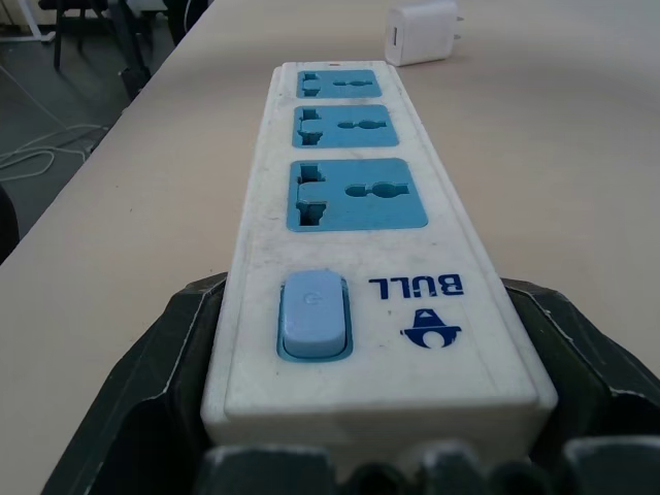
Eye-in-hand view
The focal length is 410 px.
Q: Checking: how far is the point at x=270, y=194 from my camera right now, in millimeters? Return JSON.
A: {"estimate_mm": 101}
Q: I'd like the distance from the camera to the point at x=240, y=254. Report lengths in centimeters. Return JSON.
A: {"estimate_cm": 8.2}
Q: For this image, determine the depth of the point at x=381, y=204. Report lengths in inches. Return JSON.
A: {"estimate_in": 3.8}
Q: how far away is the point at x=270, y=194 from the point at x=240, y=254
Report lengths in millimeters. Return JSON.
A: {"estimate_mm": 24}
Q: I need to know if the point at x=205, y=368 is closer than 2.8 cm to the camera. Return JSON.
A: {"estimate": false}
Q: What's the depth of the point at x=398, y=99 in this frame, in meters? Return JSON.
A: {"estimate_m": 0.146}
